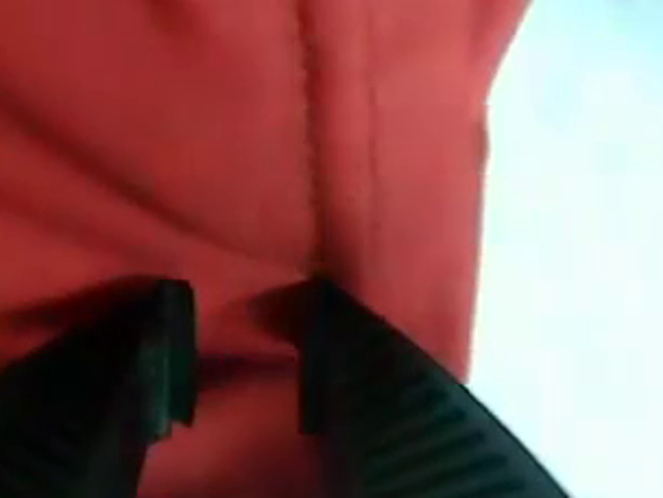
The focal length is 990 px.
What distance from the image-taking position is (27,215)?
0.125 meters

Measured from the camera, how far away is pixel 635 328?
0.151m

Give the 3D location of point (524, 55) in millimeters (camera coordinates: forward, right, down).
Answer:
(136, 26, -26)

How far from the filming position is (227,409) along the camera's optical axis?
0.137 metres

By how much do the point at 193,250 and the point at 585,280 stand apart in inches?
2.26

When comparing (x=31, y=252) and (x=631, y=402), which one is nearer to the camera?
(x=31, y=252)

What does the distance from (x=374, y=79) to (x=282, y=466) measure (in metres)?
0.056

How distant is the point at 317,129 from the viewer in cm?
12.1

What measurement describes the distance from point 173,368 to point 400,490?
4.0 cm

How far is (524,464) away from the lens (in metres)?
0.102

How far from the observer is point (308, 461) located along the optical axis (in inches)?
5.50

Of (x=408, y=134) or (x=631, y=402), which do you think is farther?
(x=631, y=402)

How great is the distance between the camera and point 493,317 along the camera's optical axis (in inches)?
5.84

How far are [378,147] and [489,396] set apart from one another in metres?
0.048

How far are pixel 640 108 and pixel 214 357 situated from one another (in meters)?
0.067

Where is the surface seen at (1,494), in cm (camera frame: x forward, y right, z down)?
(9.1, -3.0, 2.3)

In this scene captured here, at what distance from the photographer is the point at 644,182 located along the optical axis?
5.68 inches

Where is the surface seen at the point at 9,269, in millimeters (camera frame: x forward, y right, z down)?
(127, -42, 3)

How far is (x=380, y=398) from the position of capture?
0.111 metres

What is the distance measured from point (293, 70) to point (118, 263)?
3.5cm
